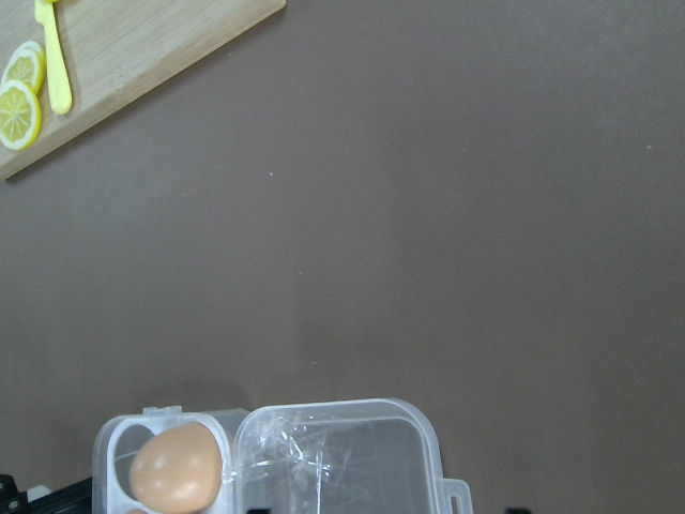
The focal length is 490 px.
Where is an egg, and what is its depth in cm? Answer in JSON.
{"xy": [174, 477], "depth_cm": 23.7}
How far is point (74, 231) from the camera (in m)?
0.394
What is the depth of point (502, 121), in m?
0.241
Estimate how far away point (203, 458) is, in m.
0.244
